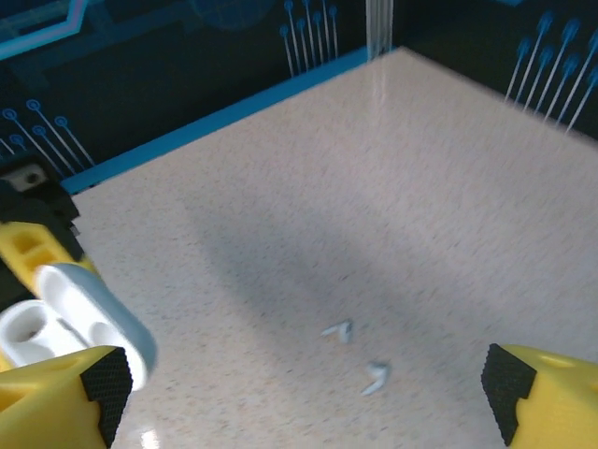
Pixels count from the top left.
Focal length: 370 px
**Question:** Does point x=526, y=310 appear deeper in the image than the speckled beige table at x=448, y=187? Yes or no?
**Answer:** no

**Question:** Which one is more distant from the lens: point x=274, y=266 or point x=31, y=410?
**Answer:** point x=274, y=266

**Question:** Estimate the distance that separates the speckled beige table at x=448, y=187 and point x=526, y=310. Round it.
**Answer:** 19 centimetres

**Question:** Distance of point x=92, y=80 from the lens? Round it.
**Answer:** 60 centimetres

**Question:** Point x=268, y=353 — depth? Round it.
**Answer:** 39 centimetres

**Question:** Compute the depth of point x=420, y=274 in camera coordinates. Round it.
**Answer:** 42 centimetres

